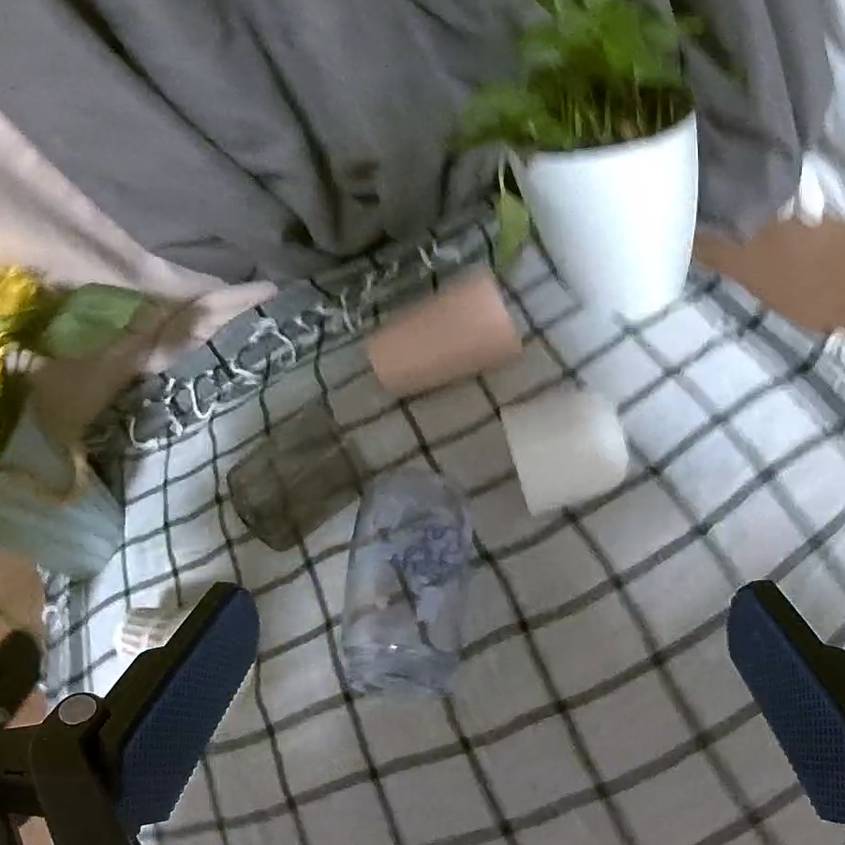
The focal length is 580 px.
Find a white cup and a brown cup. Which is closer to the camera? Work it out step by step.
White cup: at (564, 452), depth ≈ 31.9 cm
Brown cup: at (445, 338), depth ≈ 41.3 cm
Compare the depths: 31.9 < 41.3
Answer: white cup
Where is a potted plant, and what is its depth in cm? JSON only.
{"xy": [604, 151], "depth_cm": 32.6}
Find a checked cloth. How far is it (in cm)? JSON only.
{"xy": [577, 807], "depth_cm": 24.4}
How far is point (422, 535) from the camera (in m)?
0.300
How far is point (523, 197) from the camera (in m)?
0.397
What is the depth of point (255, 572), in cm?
39.2
